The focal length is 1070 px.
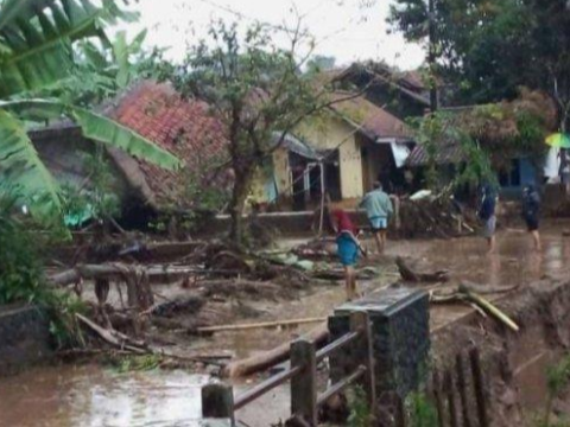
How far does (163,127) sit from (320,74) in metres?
7.57

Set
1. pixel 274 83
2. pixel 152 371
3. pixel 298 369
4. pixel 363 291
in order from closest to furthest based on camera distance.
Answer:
1. pixel 298 369
2. pixel 152 371
3. pixel 363 291
4. pixel 274 83

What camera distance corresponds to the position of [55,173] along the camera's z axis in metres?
24.9

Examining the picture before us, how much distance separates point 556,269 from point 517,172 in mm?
18377

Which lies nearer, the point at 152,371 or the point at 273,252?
the point at 152,371

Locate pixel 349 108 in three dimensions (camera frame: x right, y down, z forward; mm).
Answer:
(1386, -2250, 22974)

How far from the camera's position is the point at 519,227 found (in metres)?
27.3

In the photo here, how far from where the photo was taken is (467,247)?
22.5 metres

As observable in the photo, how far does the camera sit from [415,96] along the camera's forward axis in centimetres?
3697

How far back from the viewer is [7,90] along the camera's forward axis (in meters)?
9.88

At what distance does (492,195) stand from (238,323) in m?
10.2

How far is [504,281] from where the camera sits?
1608 cm

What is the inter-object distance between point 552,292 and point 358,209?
10568mm

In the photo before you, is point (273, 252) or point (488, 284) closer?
point (488, 284)

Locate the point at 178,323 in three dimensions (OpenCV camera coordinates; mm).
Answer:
(-1273, 1316, 12870)

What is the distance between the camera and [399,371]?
879 cm

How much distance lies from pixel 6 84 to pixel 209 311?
5.03 metres

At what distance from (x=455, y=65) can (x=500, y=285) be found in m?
20.4

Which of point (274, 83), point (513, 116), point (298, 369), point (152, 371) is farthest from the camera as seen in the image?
point (513, 116)

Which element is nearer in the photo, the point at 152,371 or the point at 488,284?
the point at 152,371

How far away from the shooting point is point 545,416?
31.6ft

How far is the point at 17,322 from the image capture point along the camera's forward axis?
1029 cm

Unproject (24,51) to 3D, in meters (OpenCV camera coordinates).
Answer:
(-2.40, -1.49, 9.89)
